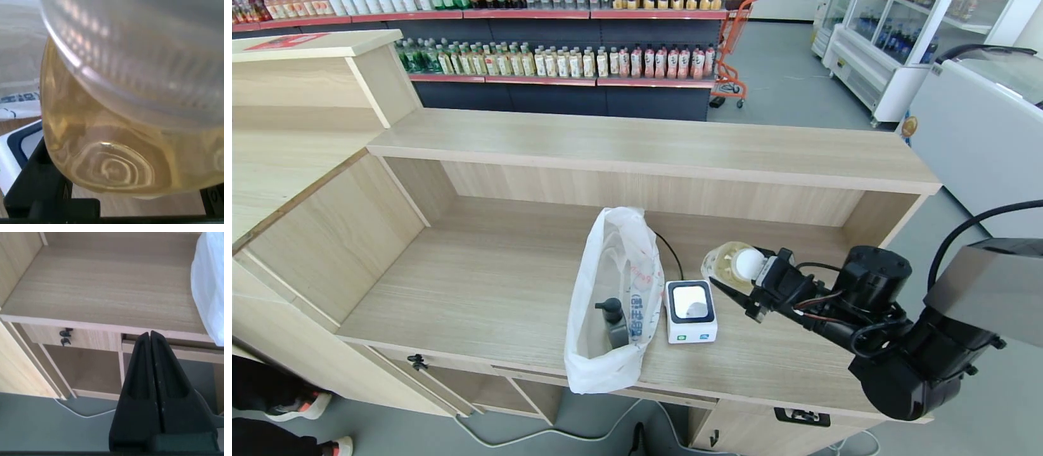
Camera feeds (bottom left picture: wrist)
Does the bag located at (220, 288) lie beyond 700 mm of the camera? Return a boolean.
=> false
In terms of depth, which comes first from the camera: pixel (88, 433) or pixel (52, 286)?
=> pixel (52, 286)
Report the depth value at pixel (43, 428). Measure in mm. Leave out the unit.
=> 1001
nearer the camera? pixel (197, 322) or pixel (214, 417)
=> pixel (197, 322)
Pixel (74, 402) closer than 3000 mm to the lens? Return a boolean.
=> true
